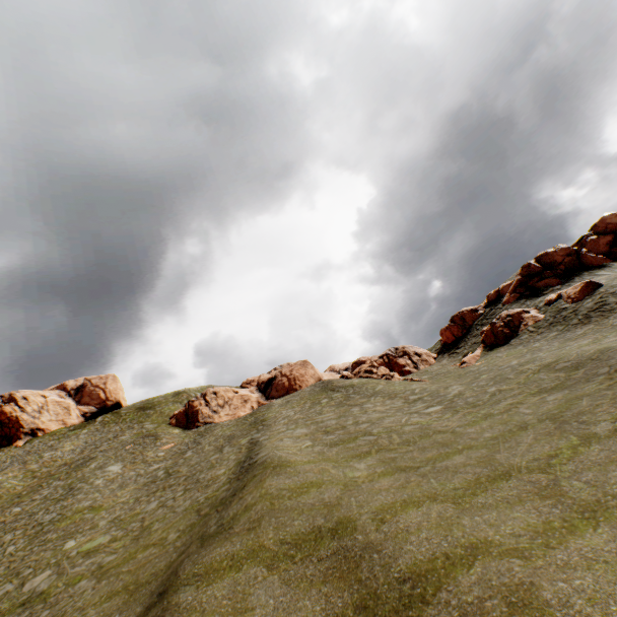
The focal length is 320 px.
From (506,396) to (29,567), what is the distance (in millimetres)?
29921

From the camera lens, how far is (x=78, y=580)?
613 inches

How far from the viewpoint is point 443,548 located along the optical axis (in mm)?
8008

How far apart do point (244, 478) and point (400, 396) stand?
52.6ft

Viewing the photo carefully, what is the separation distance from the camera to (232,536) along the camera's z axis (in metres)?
12.1

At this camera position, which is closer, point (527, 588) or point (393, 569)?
point (527, 588)

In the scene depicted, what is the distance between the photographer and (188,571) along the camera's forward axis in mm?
10821

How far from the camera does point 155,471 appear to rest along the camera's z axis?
103 feet

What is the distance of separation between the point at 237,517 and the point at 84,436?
5455cm

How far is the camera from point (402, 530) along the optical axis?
30.3 feet

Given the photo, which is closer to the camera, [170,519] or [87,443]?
[170,519]

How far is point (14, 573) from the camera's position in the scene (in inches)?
749

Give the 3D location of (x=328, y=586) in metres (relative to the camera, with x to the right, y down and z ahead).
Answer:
(0.54, 7.45, 8.53)

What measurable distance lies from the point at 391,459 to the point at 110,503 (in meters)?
23.9

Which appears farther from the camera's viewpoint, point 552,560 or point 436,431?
point 436,431

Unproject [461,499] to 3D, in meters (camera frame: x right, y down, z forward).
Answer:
(4.83, 6.07, 10.04)

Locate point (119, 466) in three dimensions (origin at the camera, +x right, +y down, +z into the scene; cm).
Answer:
(-2009, 1690, 3462)

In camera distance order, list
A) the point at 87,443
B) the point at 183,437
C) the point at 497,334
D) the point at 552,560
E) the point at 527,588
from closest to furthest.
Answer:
the point at 527,588 < the point at 552,560 < the point at 497,334 < the point at 183,437 < the point at 87,443

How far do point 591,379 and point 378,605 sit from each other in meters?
15.2

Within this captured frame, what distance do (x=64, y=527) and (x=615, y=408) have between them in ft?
110

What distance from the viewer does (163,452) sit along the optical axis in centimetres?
3799

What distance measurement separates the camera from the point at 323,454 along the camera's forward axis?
1824cm

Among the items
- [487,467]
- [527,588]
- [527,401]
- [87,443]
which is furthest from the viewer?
[87,443]
